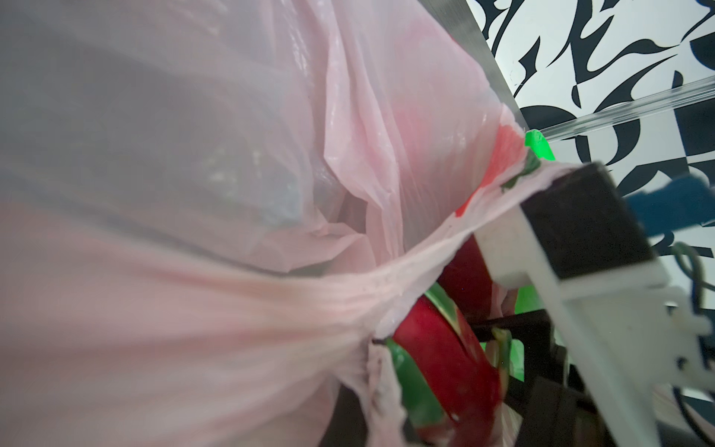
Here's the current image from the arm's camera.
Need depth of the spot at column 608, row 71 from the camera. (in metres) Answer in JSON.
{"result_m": 0.612}
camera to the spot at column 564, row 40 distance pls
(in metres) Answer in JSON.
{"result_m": 0.555}
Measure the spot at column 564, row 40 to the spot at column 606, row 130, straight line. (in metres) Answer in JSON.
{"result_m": 0.331}
